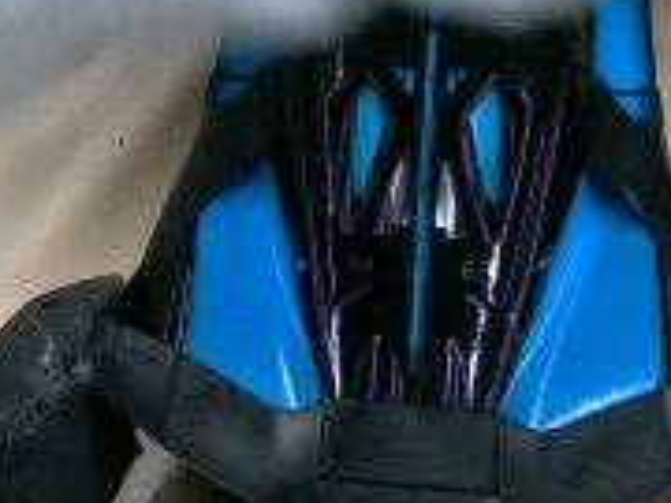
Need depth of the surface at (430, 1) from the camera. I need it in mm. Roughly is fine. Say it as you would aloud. Eighty-nine millimetres
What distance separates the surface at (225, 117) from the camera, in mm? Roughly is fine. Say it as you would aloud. Ninety millimetres
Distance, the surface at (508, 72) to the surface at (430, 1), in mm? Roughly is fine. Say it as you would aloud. Twelve millimetres
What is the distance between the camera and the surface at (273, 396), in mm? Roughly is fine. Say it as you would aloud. Seventy-two millimetres
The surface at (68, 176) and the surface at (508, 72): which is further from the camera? The surface at (68, 176)
